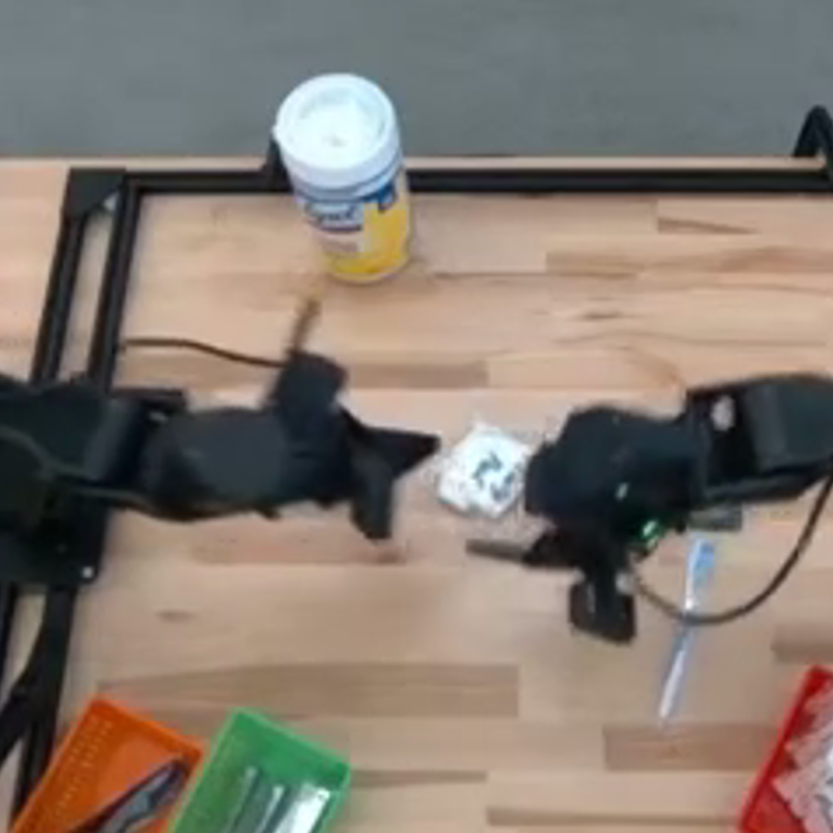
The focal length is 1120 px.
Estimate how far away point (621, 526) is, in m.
0.802
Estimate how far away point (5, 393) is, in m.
0.724
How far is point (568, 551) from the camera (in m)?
0.828
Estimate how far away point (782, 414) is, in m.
0.717
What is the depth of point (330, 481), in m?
0.809
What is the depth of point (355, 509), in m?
0.769
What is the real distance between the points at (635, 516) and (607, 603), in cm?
6.4
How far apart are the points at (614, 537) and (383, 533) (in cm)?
16.8
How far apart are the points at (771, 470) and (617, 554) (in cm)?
17.0
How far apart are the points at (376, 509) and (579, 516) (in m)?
0.138
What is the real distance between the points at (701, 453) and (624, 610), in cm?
13.9
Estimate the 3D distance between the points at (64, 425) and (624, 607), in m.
0.401
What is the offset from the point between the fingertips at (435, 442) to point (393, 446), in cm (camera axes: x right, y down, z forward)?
-2.9, -0.2, -4.1
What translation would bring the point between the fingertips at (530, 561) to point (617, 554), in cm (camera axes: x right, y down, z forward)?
6.5, -1.8, -6.1
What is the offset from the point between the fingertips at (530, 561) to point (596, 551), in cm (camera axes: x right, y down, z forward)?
4.8, -2.3, -7.5
